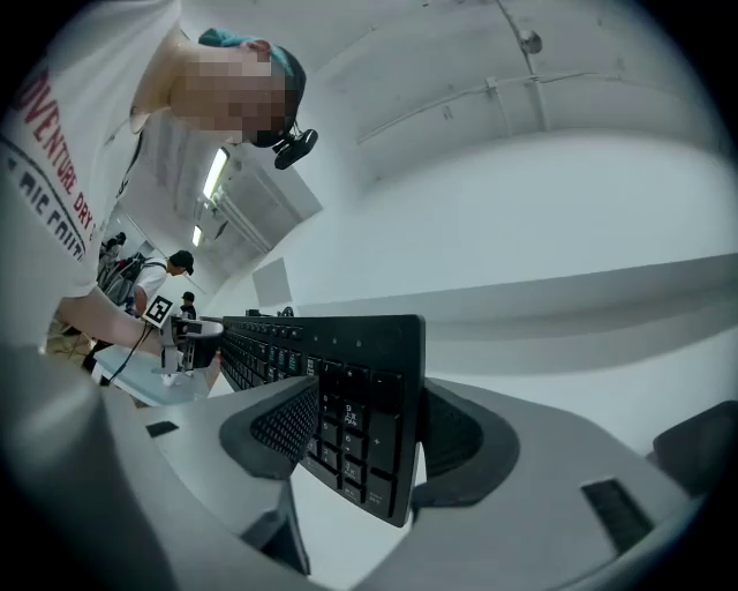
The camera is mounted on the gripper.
Q: What's the spatial distance between pixel (288,388) and pixel (480,401)? (in metres)
A: 0.095 meters
Q: Do you have the keyboard in sight?
A: Yep
